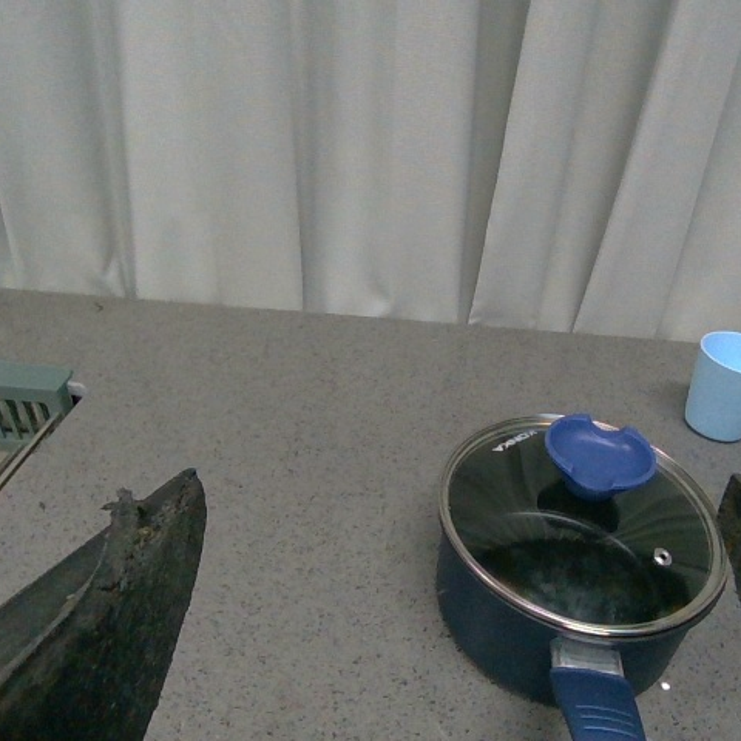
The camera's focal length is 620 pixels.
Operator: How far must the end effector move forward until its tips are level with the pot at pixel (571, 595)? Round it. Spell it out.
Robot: fourteen centimetres
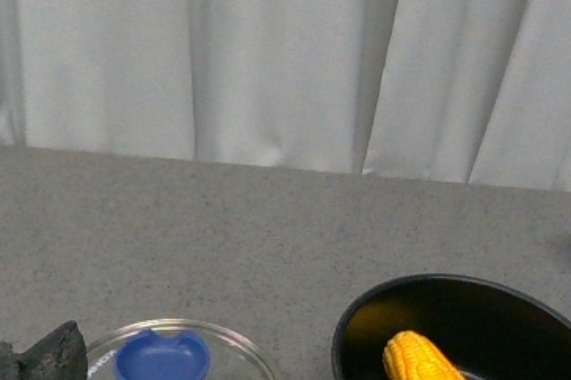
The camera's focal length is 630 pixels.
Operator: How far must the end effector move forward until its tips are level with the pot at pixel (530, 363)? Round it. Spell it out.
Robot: twenty-five centimetres
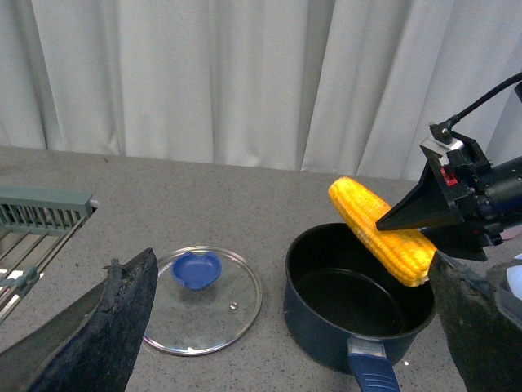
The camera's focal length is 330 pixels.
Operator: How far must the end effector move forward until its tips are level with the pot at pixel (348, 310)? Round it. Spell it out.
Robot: twenty-one centimetres
